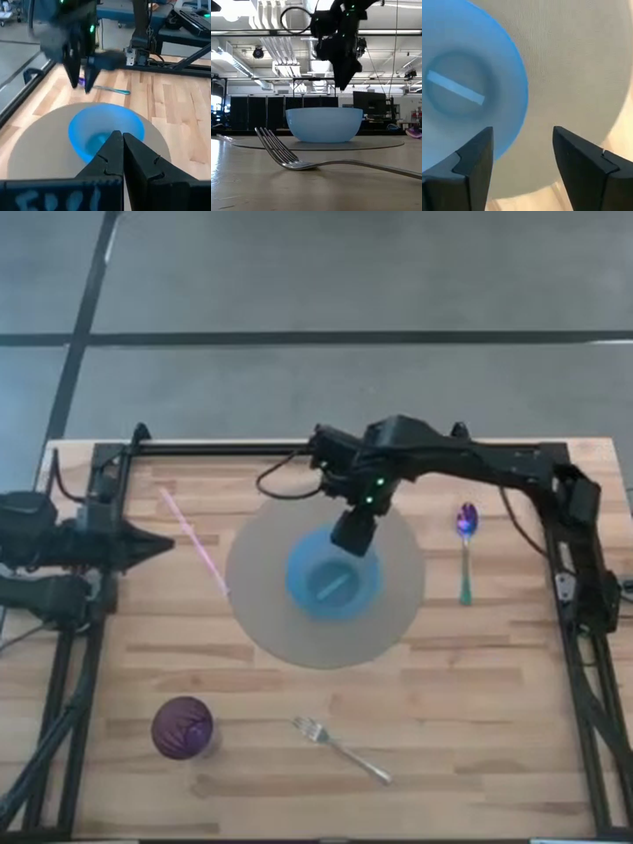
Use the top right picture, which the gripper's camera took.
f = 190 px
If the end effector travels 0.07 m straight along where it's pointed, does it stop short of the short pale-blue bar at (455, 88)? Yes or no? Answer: yes
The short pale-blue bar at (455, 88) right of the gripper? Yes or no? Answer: no
